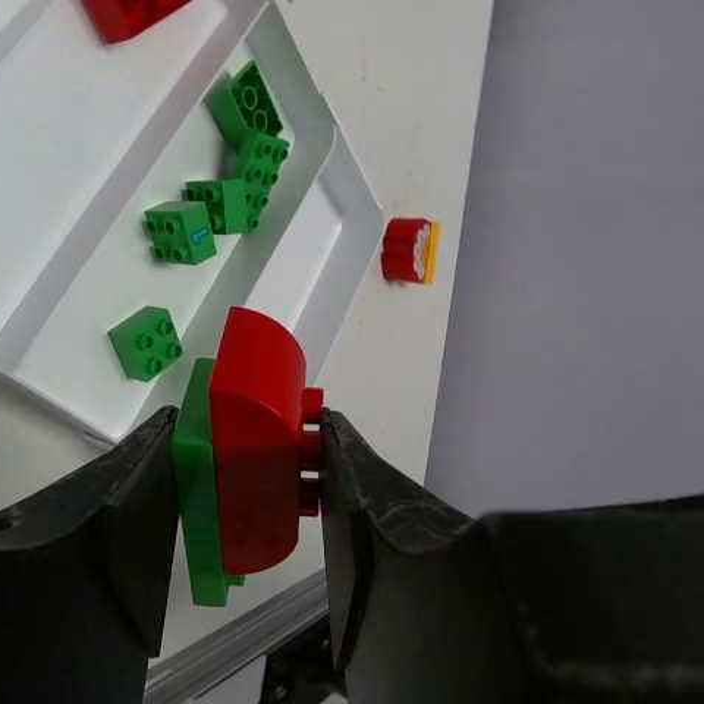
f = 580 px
In which direction, leftward or rightward from the camera, would a sideways sweep of the red-and-yellow lego @ (409, 250) bring it into contact with the green lego @ (200, 492)? Return JSON.
Answer:
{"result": "leftward"}
If this image were shown on a transparent display and viewed from its back, is the red-and-yellow lego @ (409, 250) to the left or right of the curved red lego @ (257, 389)? Return JSON.
Answer:
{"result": "left"}
Tearing strips off a print of this image starting at its bottom, which of the red-and-yellow lego @ (409, 250) or the curved red lego @ (257, 389) is torn away first? Return JSON.
Answer:
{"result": "the curved red lego"}
Pulling the green lego @ (200, 492) toward the side edge of the photo it's farthest from: left or right? Return JSON.
Answer:
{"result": "right"}
